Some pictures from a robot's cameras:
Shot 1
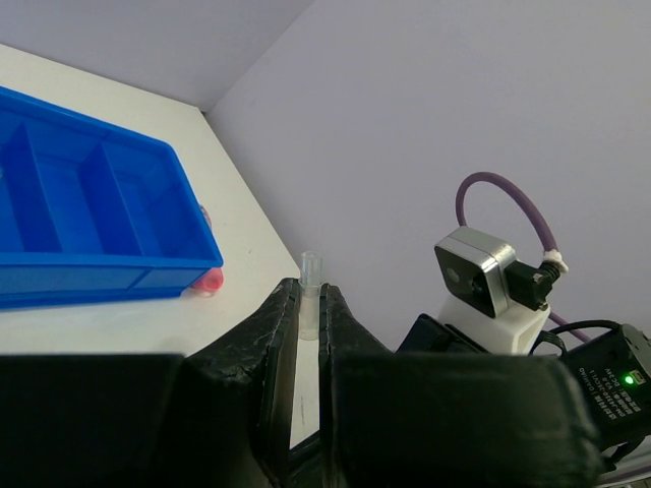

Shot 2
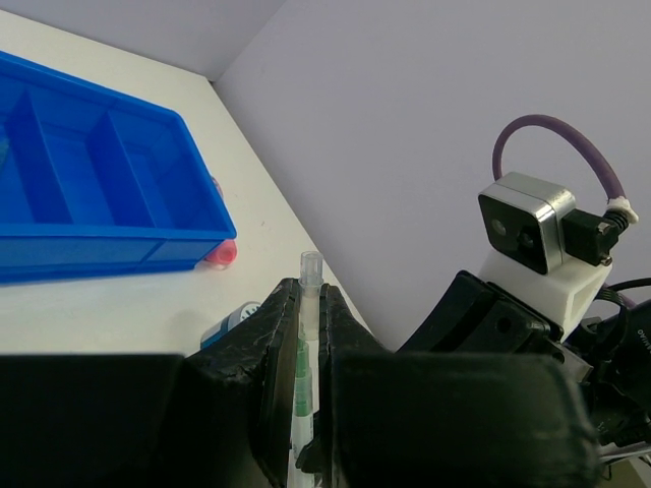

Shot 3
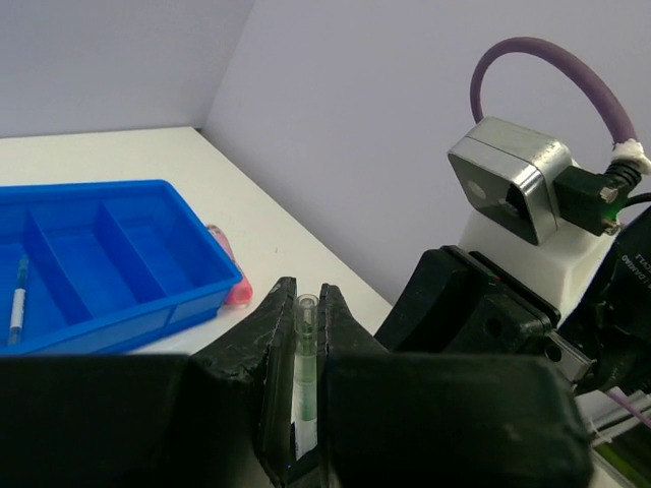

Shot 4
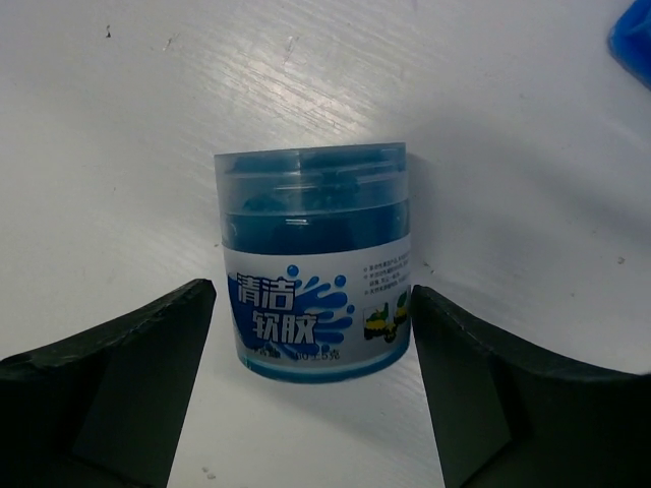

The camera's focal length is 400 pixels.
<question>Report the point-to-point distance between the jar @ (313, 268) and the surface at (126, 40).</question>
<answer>~0.133 m</answer>
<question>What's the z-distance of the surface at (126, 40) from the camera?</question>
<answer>~0.165 m</answer>
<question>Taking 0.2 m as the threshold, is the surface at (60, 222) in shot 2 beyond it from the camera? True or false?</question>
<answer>True</answer>
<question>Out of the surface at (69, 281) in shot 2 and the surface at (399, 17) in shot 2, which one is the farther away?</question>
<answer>The surface at (399, 17) in shot 2</answer>
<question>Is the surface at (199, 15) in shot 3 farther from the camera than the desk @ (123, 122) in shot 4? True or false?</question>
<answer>True</answer>
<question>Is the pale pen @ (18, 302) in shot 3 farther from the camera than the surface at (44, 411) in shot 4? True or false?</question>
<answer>True</answer>
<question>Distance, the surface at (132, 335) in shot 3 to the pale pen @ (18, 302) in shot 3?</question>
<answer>~0.117 m</answer>
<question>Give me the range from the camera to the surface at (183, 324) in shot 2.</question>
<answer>~0.448 m</answer>
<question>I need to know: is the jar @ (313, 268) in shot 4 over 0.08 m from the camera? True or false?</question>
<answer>True</answer>
